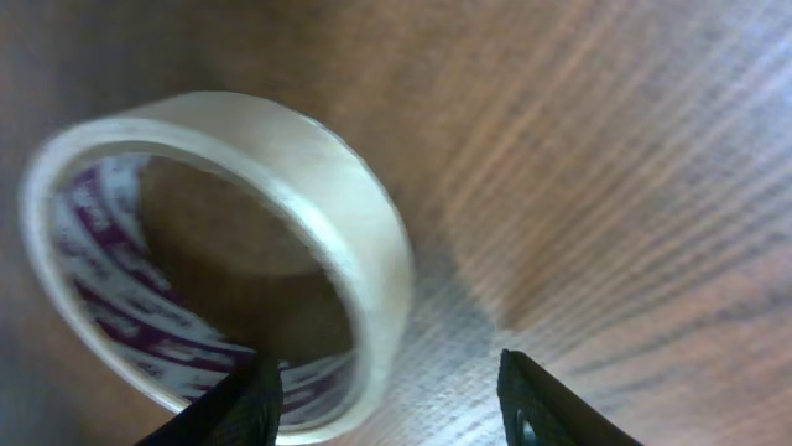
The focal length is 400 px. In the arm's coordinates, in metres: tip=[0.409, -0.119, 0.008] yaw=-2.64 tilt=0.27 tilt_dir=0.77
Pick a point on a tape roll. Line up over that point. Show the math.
Tape roll: pixel (232, 134)
Where the gripper would land: (391, 369)
Offset right in the image ≈ -0.032 m
Offset up in the image ≈ 0.054 m
Image right, in the arm's axes = (cos(yaw), sin(yaw)) = (cos(-2.64), sin(-2.64)) = (-0.877, -0.481)
Image up, in the arm's axes = (-sin(yaw), cos(yaw)) = (0.481, -0.877)
Move = offset right · image right + offset up · image up = -0.032 · (-0.877, -0.481) + 0.054 · (0.481, -0.877) = (0.054, -0.032) m
New position = tip + move = (0.409, -0.119) + (0.054, -0.032) = (0.463, -0.151) m
Distance to move = √(0.054² + (-0.032)²) = 0.063 m
Lined up already (within 0.02 m)? 0.063 ≥ 0.02, so no
